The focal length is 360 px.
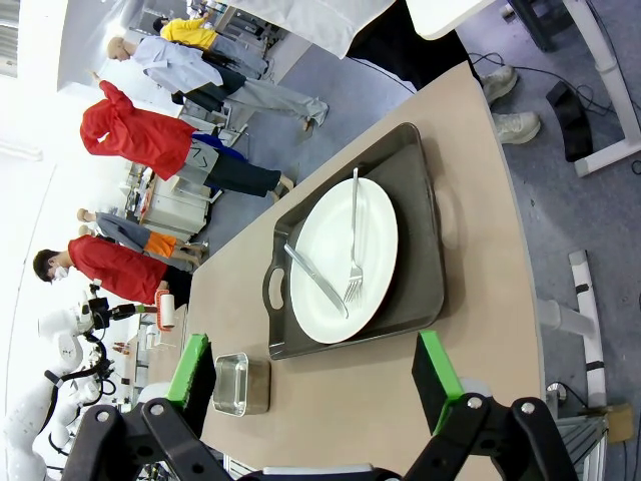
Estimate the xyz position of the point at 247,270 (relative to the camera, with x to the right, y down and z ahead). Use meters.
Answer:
(-0.182, 0.056, 0.885)

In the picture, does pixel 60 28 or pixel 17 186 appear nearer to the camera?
pixel 60 28

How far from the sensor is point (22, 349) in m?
3.180

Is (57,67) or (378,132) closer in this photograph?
(378,132)

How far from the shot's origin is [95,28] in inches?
132.72

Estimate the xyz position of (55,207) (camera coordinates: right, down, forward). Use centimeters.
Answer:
(-360.3, -53.4, 396.6)

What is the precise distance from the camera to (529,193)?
1.112 meters

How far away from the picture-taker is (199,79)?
6.961 ft

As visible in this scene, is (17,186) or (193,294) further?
(17,186)

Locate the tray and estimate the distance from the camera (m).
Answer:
(421, 229), 0.453 m

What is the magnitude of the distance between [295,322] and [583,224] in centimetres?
93.4

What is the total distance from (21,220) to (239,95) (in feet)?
12.047

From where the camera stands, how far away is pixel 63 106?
12.590 feet

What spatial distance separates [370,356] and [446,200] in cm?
22.9

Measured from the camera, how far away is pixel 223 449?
77.3 cm

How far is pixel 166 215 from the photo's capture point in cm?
421.3

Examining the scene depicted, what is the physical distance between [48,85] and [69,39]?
2.369ft

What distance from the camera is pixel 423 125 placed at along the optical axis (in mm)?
496
